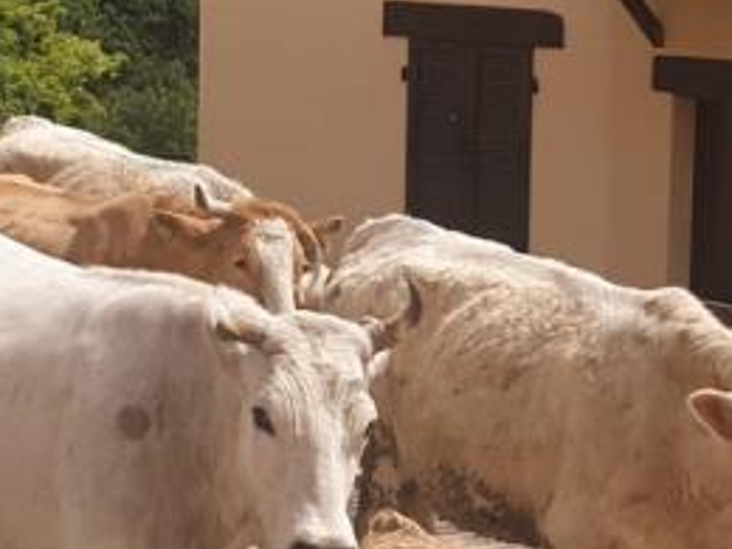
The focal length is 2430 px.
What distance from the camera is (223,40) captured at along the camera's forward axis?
62.4 ft

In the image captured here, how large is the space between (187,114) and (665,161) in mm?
19613

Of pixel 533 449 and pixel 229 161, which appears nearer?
pixel 533 449

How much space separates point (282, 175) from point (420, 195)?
1786 mm

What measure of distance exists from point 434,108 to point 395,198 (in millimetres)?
938

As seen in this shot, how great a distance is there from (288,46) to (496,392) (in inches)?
357

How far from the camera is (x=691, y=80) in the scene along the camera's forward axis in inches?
602

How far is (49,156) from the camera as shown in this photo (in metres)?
15.2

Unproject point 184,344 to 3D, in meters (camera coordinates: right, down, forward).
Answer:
(-0.57, 0.22, 7.66)

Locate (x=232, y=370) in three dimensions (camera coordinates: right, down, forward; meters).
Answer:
(-0.41, 0.29, 7.40)

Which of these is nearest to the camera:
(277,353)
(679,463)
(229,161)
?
(277,353)

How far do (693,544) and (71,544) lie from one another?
258 cm

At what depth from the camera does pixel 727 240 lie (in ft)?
51.4

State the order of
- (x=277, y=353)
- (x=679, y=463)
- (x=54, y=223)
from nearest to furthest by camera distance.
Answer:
1. (x=277, y=353)
2. (x=679, y=463)
3. (x=54, y=223)

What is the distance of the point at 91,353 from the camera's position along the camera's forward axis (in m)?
7.79

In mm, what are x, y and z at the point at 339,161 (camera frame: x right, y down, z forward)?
(-201, -844, 18191)

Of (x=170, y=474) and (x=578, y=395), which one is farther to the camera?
(x=578, y=395)

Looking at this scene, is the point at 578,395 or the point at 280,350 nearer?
the point at 280,350

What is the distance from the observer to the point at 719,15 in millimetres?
15153

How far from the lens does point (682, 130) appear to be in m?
15.6

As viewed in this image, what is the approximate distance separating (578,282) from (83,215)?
10.1 feet

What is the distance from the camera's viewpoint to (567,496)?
935 centimetres

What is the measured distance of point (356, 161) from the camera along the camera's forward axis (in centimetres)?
1803
